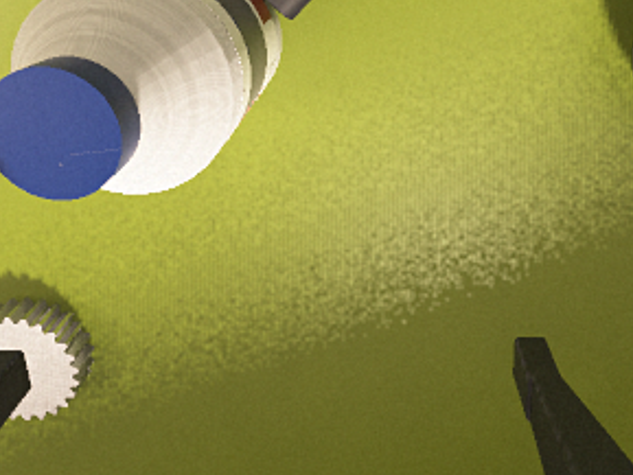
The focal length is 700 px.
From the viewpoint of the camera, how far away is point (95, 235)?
0.331 metres

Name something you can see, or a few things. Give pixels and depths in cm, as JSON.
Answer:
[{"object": "gear", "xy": [42, 344], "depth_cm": 33.5}, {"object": "bottle", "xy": [130, 79], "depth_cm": 16.9}]

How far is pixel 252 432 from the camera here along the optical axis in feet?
1.216

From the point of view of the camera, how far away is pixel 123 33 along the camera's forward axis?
0.173m

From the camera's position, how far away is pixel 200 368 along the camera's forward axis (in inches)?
14.06

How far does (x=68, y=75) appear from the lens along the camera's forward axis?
151 mm

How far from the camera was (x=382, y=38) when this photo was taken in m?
0.283

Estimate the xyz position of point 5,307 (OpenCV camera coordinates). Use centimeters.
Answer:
(-14.1, 3.1, 34.1)

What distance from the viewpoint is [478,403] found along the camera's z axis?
1.159ft

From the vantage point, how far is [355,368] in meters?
0.350
